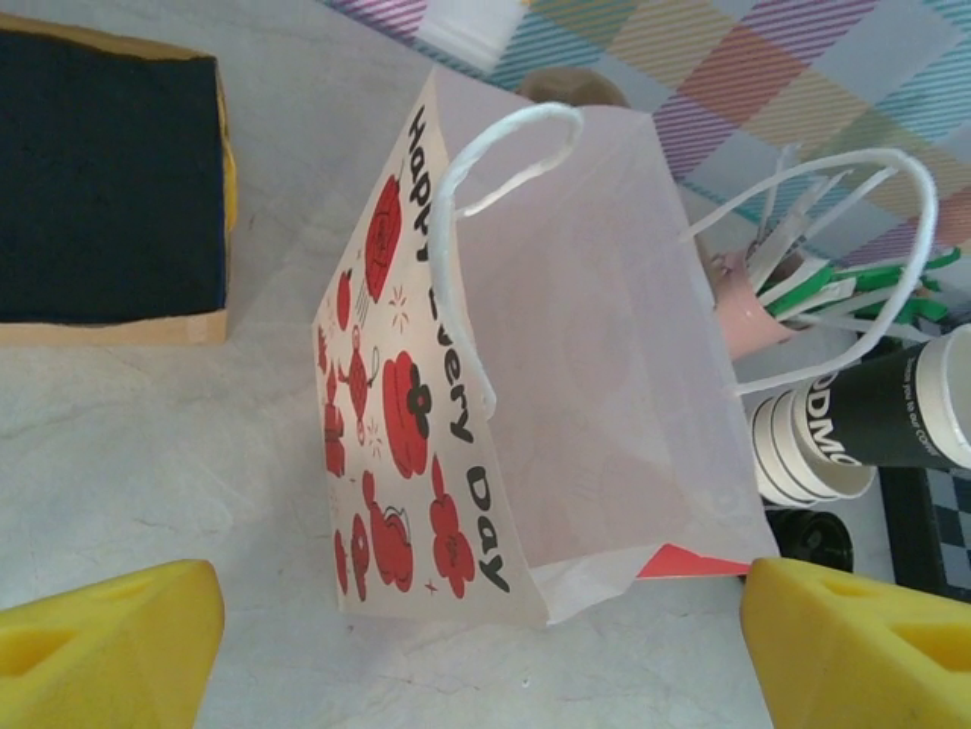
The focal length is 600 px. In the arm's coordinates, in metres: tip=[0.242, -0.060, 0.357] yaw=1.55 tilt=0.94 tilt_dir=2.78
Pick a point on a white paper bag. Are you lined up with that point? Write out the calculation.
White paper bag: pixel (578, 251)
Going straight down, the gripper lands at: (252, 618)
Error right in the picture ≈ 0.118 m
Error up in the picture ≈ 0.176 m
Picture right, in the arm's axes = (cos(yaw), sin(yaw)) = (cos(1.55), sin(1.55)) = (0.021, 1.000)
Picture up, in the arm's axes = (-sin(yaw), cos(yaw)) = (-1.000, 0.021)
Move = error right * picture right + error up * picture up = 0.118 * (0.021, 1.000) + 0.176 * (-1.000, 0.021) = (-0.174, 0.122) m
New position = tip + move = (0.242, -0.060) + (-0.174, 0.122) = (0.068, 0.062) m
Distance to move = sqrt((-0.174)^2 + 0.122^2) = 0.213 m
Lined up (within 0.02 m)? 0.213 >= 0.02, so no
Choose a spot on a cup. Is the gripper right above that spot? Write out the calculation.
Cup: pixel (895, 409)
Going straight down, the gripper lands at: (252, 618)
Error right in the picture ≈ 0.323 m
Error up in the picture ≈ 0.111 m
Picture right, in the arm's axes = (cos(yaw), sin(yaw)) = (cos(1.55), sin(1.55)) = (0.021, 1.000)
Picture up, in the arm's axes = (-sin(yaw), cos(yaw)) = (-1.000, 0.021)
Move = error right * picture right + error up * picture up = 0.323 * (0.021, 1.000) + 0.111 * (-1.000, 0.021) = (-0.104, 0.325) m
New position = tip + move = (0.242, -0.060) + (-0.104, 0.325) = (0.138, 0.265) m
Distance to move = sqrt((-0.104)^2 + 0.325^2) = 0.341 m
Lined up (within 0.02 m)? 0.341 >= 0.02, so no
